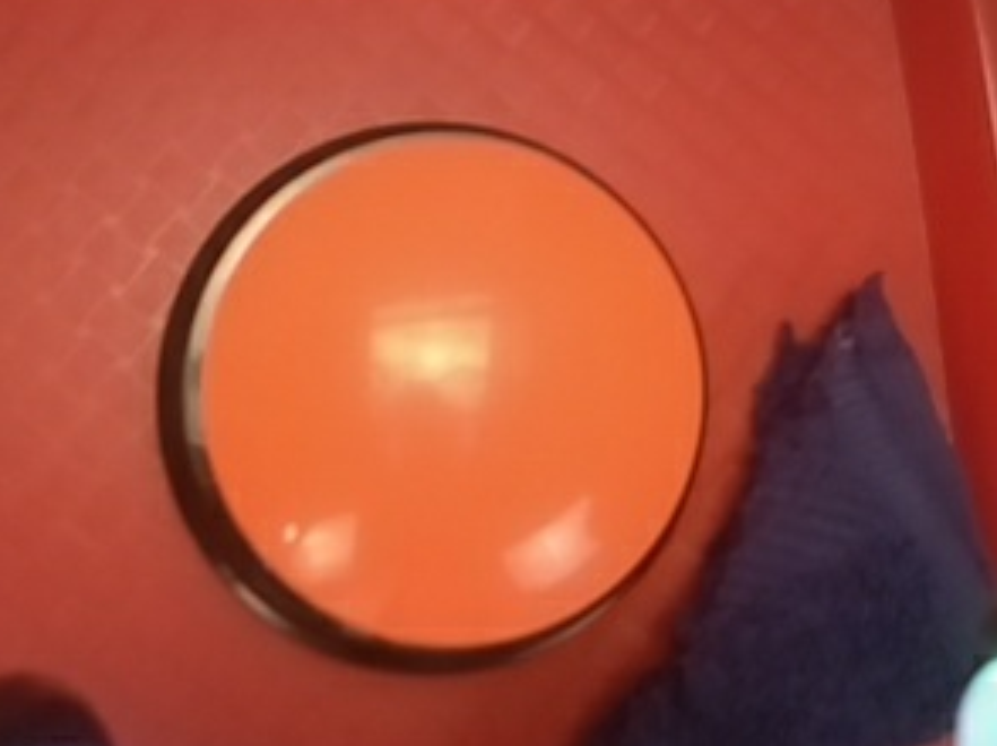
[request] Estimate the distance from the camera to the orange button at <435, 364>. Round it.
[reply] 0.16 m.
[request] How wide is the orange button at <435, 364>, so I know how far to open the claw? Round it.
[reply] 0.08 m.
